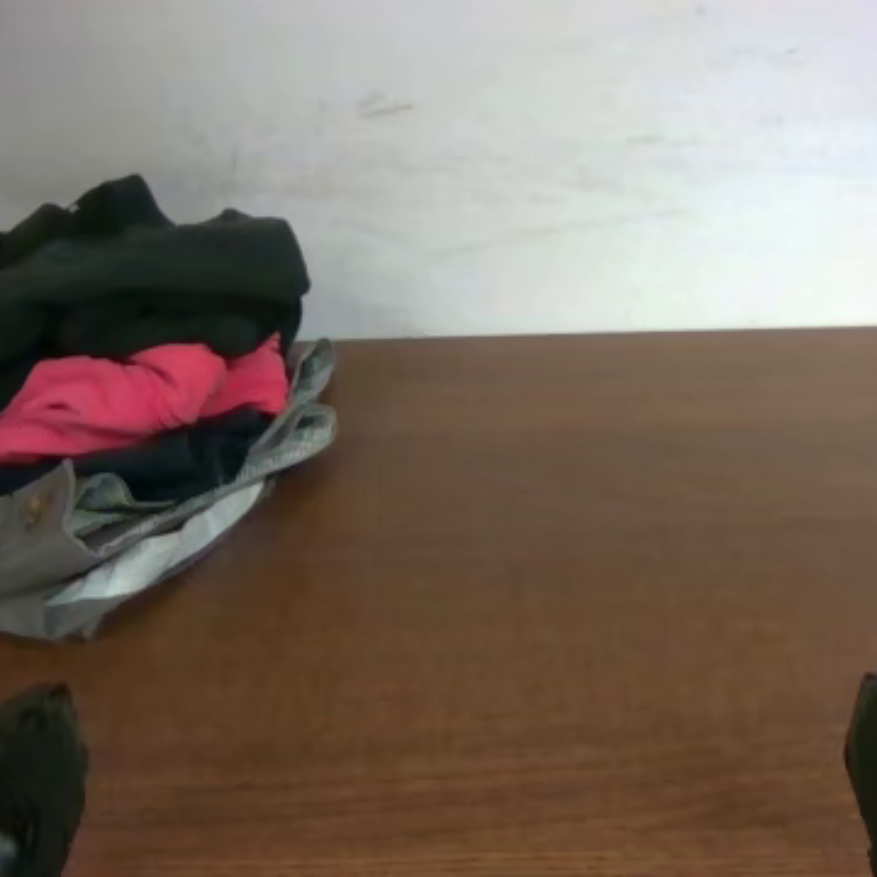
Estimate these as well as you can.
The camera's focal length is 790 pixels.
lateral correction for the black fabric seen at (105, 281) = left
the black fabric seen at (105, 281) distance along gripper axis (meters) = 0.296
